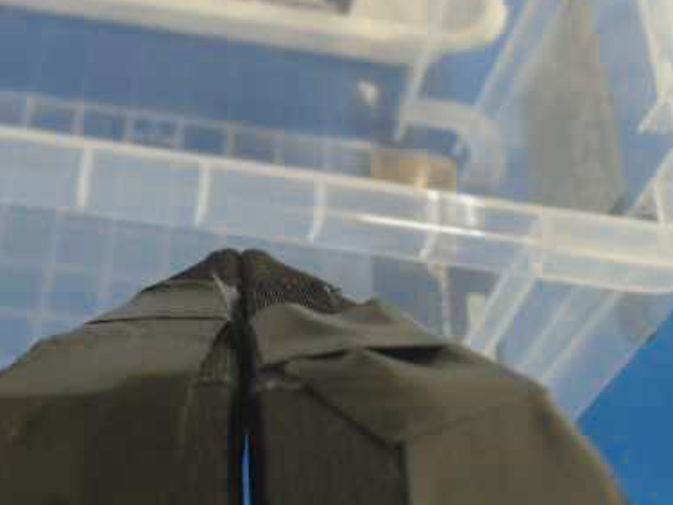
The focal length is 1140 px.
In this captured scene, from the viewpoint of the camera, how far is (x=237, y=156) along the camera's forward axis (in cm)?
51.3

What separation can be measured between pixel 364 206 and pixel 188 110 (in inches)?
9.03

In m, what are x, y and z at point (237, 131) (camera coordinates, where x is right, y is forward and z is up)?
(-0.046, 0.522, 0.056)

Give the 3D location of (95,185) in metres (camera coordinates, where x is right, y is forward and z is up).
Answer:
(-0.063, 0.294, 0.017)

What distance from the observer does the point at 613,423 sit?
0.473 meters

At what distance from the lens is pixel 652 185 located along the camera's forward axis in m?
0.359

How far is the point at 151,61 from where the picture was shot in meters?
0.516

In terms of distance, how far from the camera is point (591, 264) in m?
0.327

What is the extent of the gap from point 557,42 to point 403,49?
0.080 metres

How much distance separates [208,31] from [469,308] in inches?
8.68

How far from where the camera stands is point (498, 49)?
0.498 m

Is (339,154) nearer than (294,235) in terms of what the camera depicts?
No

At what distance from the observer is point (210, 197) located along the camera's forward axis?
30.1 centimetres

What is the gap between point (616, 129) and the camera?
39.6 centimetres

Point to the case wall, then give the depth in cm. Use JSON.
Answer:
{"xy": [251, 197], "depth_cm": 30.4}

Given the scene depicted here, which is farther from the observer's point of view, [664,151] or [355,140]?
[355,140]

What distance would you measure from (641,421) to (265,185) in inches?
9.48
